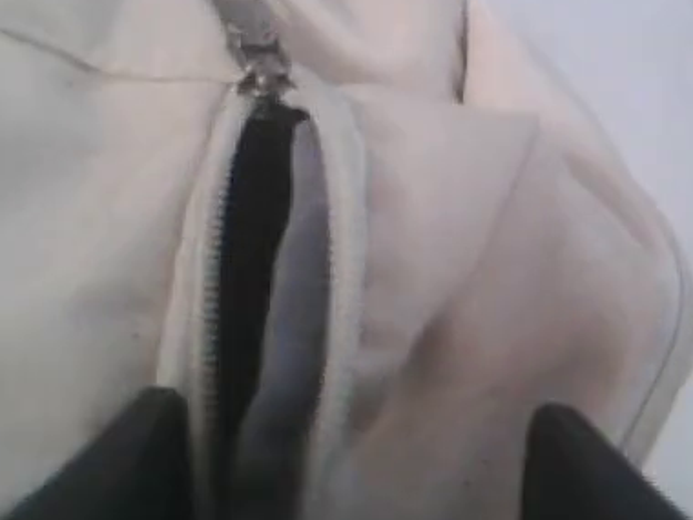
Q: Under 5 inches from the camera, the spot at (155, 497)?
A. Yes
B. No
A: A
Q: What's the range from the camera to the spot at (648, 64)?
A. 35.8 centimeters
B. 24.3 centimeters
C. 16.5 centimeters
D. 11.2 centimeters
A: A
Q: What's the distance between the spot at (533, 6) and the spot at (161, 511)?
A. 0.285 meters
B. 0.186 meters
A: A
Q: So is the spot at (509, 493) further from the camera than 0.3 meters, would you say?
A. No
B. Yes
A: A
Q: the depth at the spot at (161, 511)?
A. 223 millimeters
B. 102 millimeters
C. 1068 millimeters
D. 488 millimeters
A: B
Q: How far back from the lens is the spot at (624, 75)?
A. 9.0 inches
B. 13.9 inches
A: B
